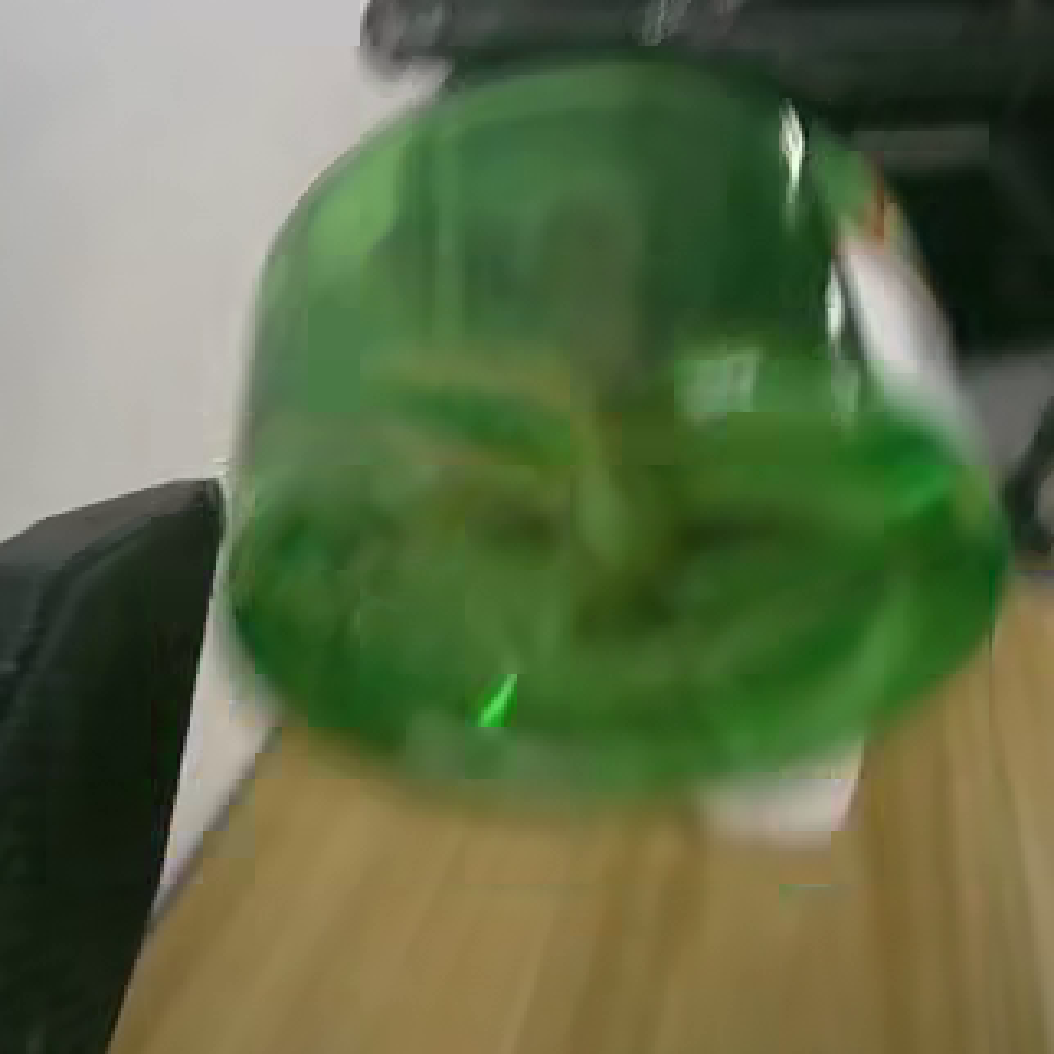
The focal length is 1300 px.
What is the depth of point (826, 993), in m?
0.344
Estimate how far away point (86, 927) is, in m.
0.073
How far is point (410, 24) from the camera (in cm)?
8.8
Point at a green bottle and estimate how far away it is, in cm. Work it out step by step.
Location: (617, 508)
Opposite edges: (526, 74), (655, 786)
Size in pixels = sqrt((655 - 526)**2 + (786 - 74)**2) = 724 px
Real size ~ 5.0 cm
Distance = focal length * real size / size in pixels = 1300 * 5.0 / 724 = 9.0 cm
